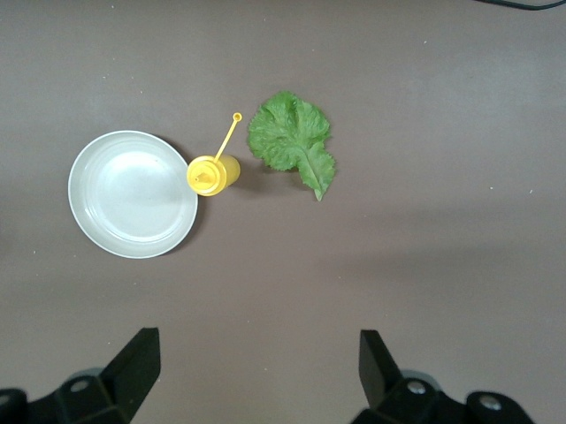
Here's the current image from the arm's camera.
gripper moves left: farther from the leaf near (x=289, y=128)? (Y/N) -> Y
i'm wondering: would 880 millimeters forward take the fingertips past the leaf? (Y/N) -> Y
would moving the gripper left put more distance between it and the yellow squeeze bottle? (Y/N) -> N
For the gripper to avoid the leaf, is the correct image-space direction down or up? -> down
